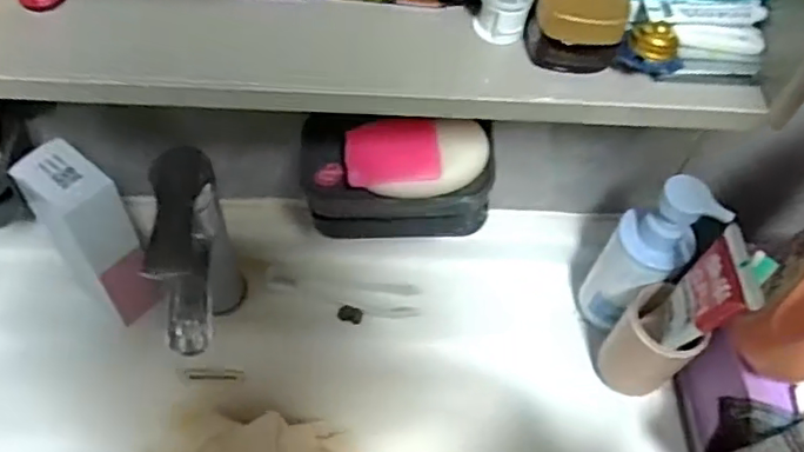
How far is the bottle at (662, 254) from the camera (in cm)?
54.6
